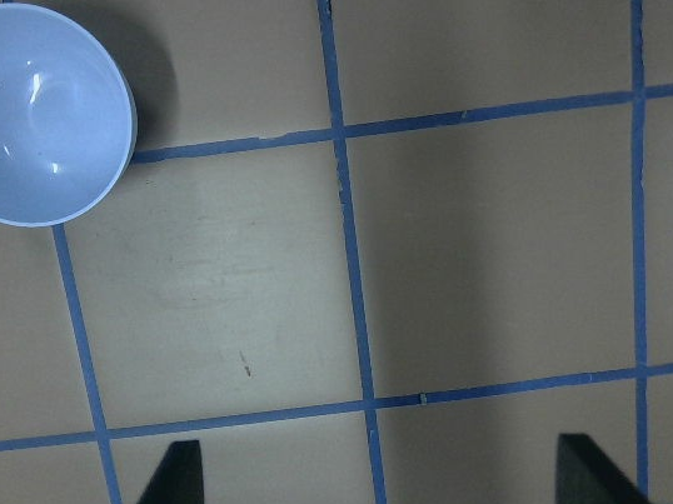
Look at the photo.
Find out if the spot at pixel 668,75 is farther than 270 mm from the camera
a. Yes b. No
a. Yes
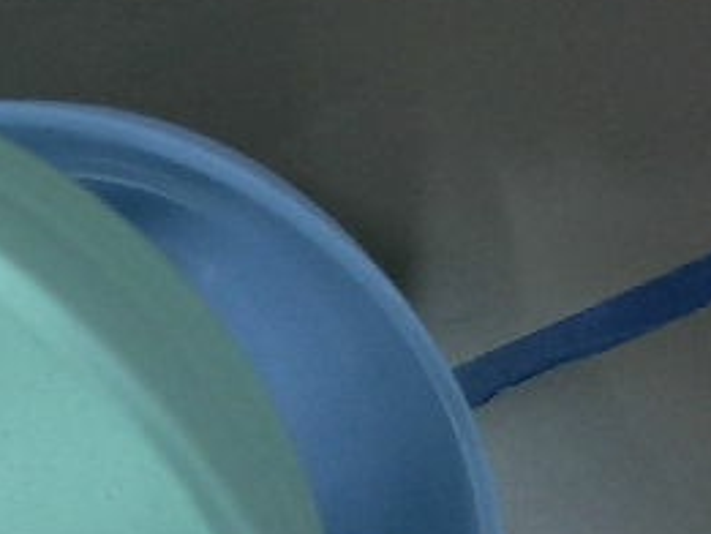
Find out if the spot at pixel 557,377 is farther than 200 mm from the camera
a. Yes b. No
a. Yes
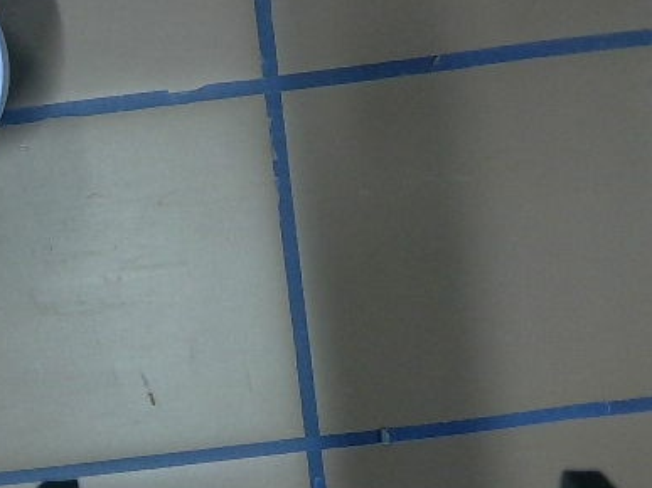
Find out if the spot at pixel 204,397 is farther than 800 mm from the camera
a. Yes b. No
b. No
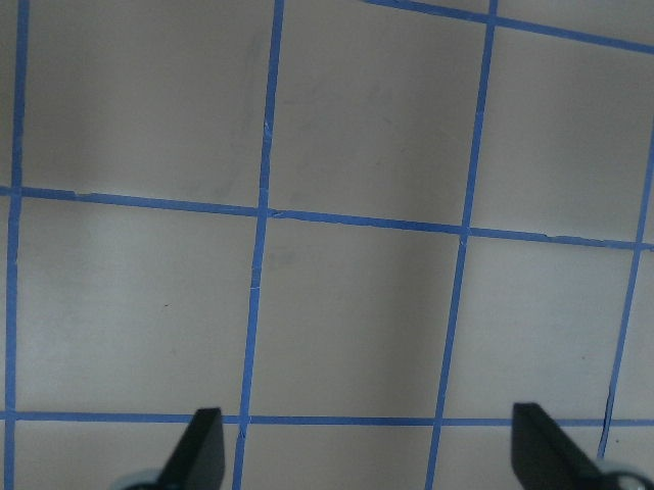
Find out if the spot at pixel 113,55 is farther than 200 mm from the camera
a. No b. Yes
b. Yes
